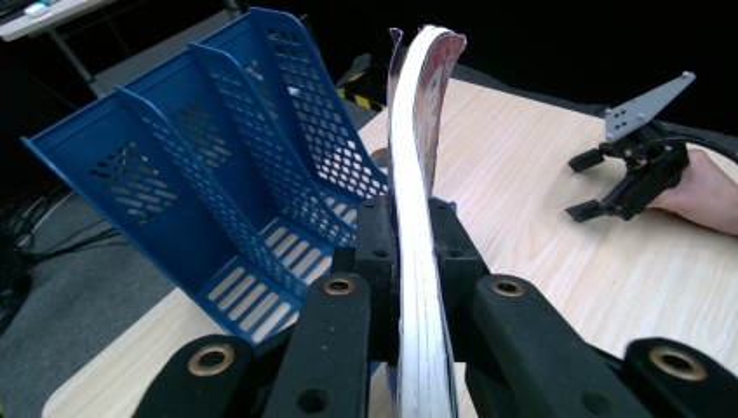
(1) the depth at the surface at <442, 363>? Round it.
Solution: 6 centimetres
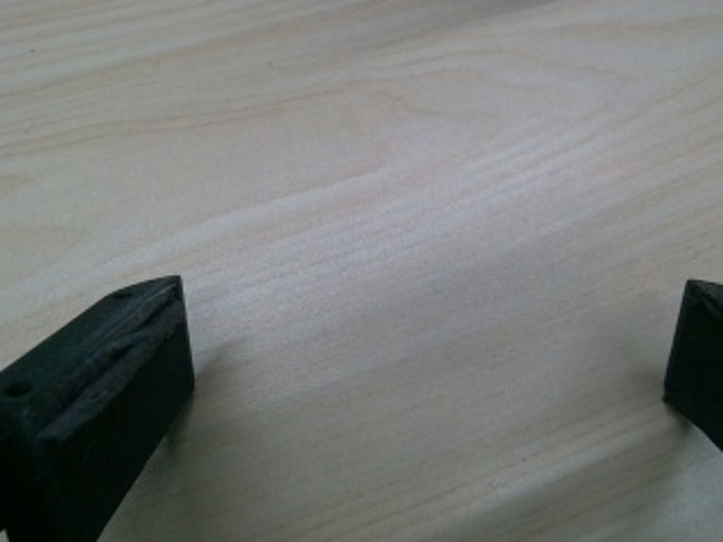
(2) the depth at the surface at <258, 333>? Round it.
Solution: 10 centimetres
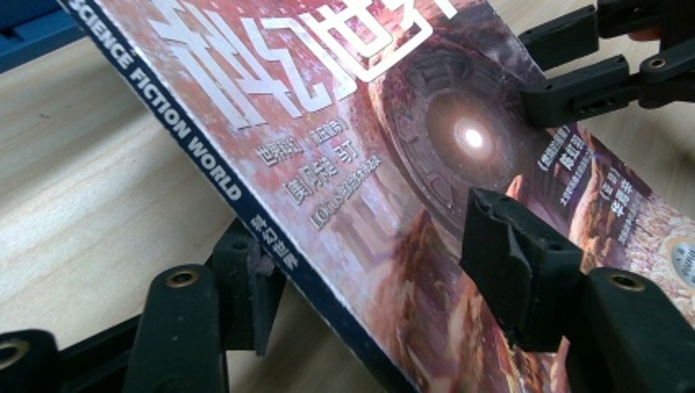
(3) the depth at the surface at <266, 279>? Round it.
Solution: 8 centimetres
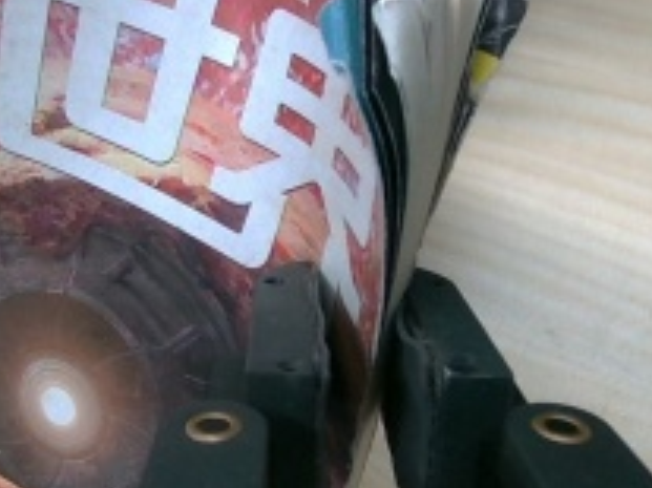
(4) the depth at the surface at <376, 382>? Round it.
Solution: 9 centimetres
